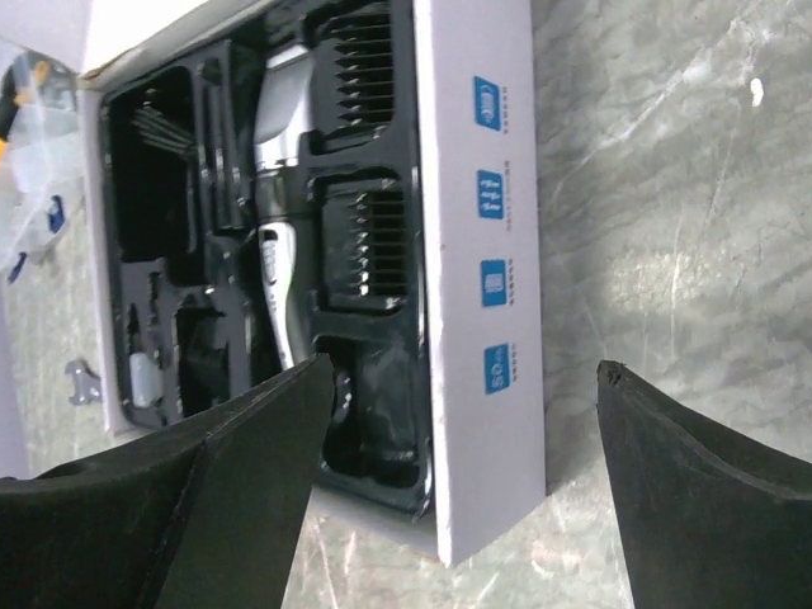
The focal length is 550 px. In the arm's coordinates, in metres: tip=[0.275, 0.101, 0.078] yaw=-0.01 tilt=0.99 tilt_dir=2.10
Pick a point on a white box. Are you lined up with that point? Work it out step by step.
White box: at (473, 34)
Spot straight below the gripper: (583, 342)
Gap right in the picture ≈ -0.019 m
Gap up in the picture ≈ 0.102 m
Picture right, in the arm's axes = (cos(yaw), sin(yaw)) = (cos(-0.01), sin(-0.01)) = (1.000, -0.010)
Picture up, in the arm's axes = (-sin(yaw), cos(yaw)) = (0.010, 1.000)
Move = gap right × picture right + gap up × picture up = -0.019 × (1.000, -0.010) + 0.102 × (0.010, 1.000) = (-0.018, 0.102) m
New position = tip + move = (0.275, 0.101) + (-0.018, 0.102) = (0.257, 0.203) m
Distance to move = √((-0.018)² + 0.102²) = 0.104 m
Lined up (within 0.02 m)? 0.104 ≥ 0.02, so no
